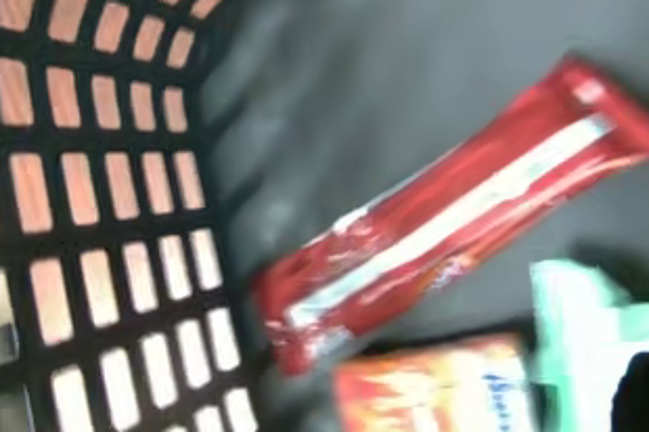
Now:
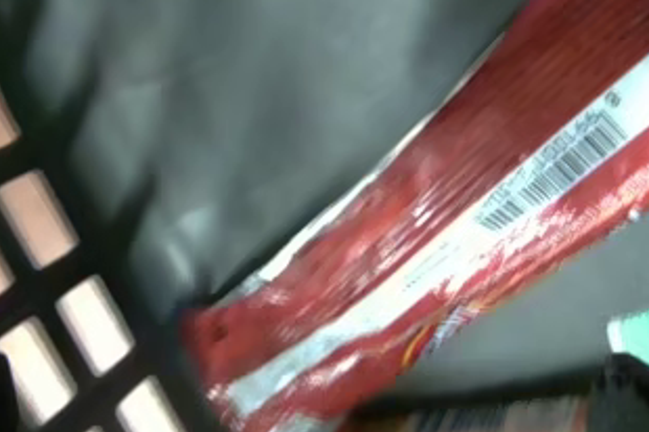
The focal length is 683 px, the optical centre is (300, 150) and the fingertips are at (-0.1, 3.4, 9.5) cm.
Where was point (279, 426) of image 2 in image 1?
[325, 335]
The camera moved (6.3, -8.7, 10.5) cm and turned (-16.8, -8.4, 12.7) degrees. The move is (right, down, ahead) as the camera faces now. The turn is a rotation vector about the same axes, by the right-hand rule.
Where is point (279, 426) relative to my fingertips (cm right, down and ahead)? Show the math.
Match in image 1: (325, 335)
Lens distortion: small
Without the rotation = (325, 335) rotated by (16.8, 8.4, -12.7) degrees = (442, 112)
Disparity in y = 112 - 426 = -314 px
Pixels from centre = 112 - 150 = -38 px
Depth = (focal length * move down - pixels from centre * move ahead) / disparity = (683 * (-8.7) - (-38) * 10.5) / (-314) = (-5942.1 - (-399)) / (-314) = -5543.1 / (-314) = 17.7 cm
Right of the camera = (x - centre x) * depth / focal length = (279 - 300) * 17.7 / 683 = -0.5 cm
Down from the camera = (y - centre y) * depth / focal length = (426 - 150) * 17.7 / 683 = 7.2 cm
From the fingertips = (right, down, depth) - fingertips = (-0.5, 7.2, 17.7) - (-0.1, 3.4, 9.5) = (-0.4, 3.8, 8.2) cm
Would closing now pinch that exact spot? no
